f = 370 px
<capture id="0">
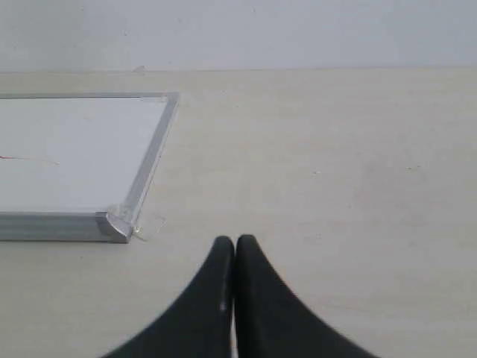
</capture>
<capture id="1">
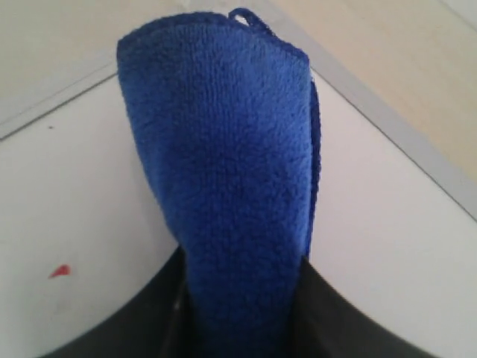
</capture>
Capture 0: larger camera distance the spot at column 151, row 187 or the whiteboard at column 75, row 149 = whiteboard at column 75, row 149
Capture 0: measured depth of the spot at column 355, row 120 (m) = 0.510
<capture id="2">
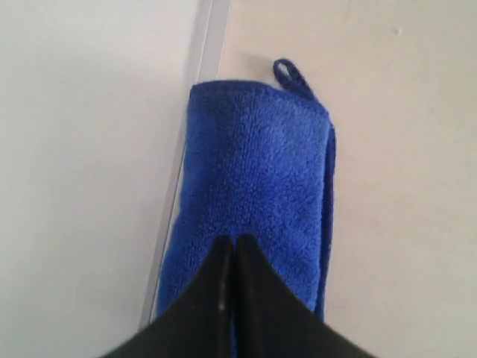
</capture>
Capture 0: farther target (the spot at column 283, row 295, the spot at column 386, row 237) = spot at column 386, row 237
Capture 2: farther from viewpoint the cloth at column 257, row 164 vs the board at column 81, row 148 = board
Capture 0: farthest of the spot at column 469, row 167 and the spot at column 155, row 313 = spot at column 469, row 167
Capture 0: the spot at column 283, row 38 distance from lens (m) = 0.638
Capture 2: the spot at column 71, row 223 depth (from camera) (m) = 0.169
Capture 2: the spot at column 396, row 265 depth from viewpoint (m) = 0.192
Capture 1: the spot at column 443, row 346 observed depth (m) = 0.143
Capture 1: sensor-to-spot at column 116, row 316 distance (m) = 0.073
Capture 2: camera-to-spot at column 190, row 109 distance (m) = 0.152
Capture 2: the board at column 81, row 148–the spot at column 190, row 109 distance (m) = 0.060
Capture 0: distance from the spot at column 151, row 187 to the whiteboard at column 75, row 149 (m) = 0.140
